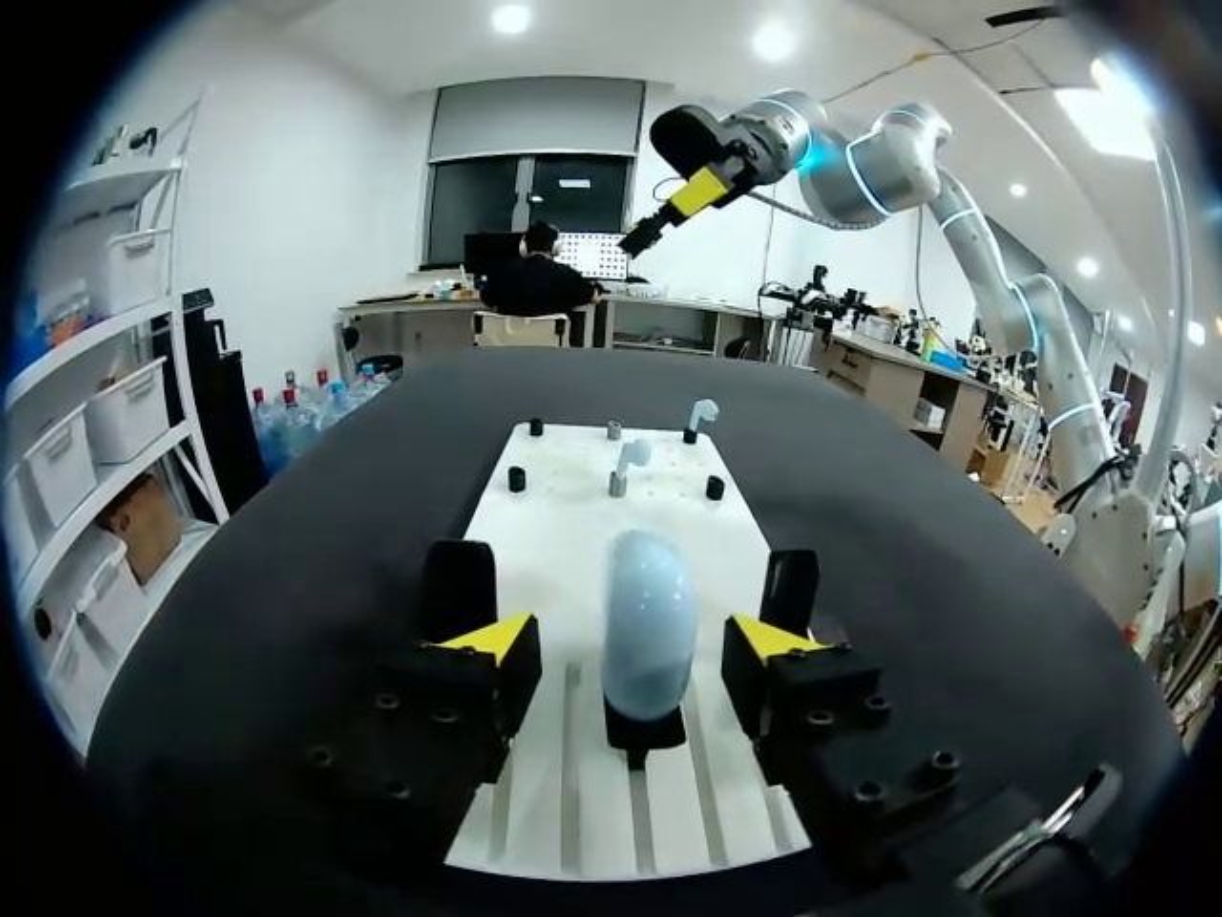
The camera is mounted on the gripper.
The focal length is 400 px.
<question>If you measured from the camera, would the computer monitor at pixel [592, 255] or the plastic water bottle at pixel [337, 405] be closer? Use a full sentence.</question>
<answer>Weighing the computer monitor at pixel [592, 255] against the plastic water bottle at pixel [337, 405] for camera distance, the nearer is the plastic water bottle.</answer>
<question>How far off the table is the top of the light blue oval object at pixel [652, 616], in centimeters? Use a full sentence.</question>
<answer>The top of the light blue oval object at pixel [652, 616] is 7 cm above the table.</answer>
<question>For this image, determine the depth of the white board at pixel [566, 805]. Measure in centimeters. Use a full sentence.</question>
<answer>The white board at pixel [566, 805] appears at a camera distance of 8 cm.</answer>
